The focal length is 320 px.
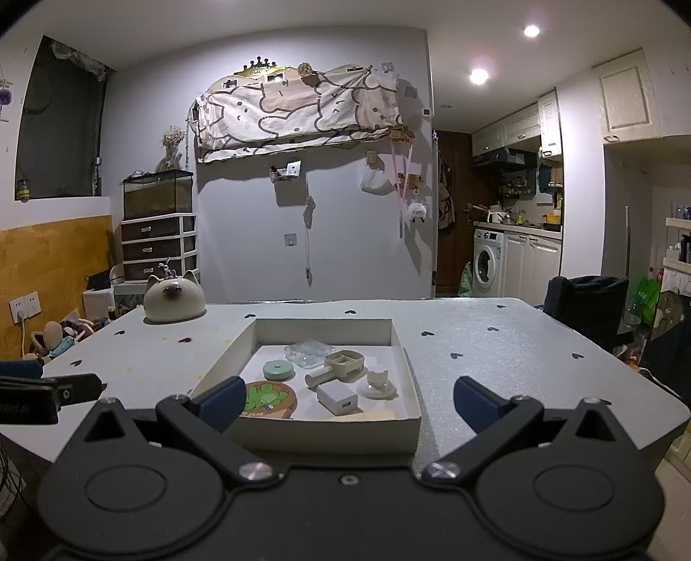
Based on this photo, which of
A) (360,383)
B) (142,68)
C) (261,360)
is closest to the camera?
(360,383)

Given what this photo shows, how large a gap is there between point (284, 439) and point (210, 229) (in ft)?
4.353

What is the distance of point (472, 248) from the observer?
3.365m

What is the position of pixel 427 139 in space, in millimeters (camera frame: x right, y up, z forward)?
(339, 730, 1309)

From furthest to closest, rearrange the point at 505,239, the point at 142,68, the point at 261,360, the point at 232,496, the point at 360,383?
the point at 505,239 → the point at 142,68 → the point at 261,360 → the point at 360,383 → the point at 232,496

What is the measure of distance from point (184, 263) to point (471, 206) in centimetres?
296.4

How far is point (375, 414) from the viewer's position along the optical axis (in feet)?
1.244

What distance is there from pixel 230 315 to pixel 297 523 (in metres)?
0.798

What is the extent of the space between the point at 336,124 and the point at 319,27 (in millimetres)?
583

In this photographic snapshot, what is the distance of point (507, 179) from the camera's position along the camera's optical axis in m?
3.129

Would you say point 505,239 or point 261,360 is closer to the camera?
point 261,360

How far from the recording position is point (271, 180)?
134.5 centimetres

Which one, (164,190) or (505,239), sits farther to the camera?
(505,239)

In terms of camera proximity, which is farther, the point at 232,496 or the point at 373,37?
the point at 373,37

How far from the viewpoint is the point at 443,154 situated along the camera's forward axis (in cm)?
322.5

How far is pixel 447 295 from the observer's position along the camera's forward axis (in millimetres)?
3489

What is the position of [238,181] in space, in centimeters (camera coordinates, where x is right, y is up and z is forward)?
(-52.2, 54.4, 133.8)

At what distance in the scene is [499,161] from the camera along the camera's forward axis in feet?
8.877

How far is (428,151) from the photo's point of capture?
1.326m

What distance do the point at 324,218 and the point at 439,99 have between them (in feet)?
5.643

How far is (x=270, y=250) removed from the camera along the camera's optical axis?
1.433 m

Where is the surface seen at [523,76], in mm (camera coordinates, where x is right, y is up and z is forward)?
(1124, 1470, 1510)

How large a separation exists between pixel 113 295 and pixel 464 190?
3394mm
